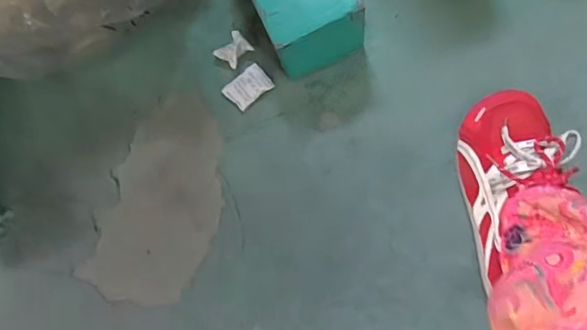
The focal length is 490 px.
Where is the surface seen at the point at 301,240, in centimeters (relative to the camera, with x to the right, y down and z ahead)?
(0.9, 8.9, 57.5)

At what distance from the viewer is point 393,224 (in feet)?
1.831

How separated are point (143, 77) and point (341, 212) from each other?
0.292 meters

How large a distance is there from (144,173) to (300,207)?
196 mm

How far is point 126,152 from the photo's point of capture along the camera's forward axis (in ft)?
1.990

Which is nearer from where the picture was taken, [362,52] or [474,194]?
[474,194]

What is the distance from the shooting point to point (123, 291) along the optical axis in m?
0.592

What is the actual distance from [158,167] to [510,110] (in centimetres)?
40.8

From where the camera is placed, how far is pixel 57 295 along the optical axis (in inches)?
23.38

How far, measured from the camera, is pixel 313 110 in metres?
0.591

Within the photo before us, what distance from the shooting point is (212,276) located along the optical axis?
0.572 meters

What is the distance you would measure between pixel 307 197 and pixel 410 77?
18.7cm

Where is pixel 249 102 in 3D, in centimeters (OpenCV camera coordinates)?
(-5.3, -7.6, 59.3)

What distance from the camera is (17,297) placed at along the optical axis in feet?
1.991

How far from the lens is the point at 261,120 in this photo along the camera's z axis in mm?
593

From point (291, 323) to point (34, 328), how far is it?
31.7 centimetres

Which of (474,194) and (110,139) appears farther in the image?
(110,139)

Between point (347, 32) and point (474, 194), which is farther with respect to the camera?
point (347, 32)

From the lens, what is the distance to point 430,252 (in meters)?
0.550

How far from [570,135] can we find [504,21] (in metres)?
0.171

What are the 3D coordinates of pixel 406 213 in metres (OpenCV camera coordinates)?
(0.128, 0.056, 0.559)
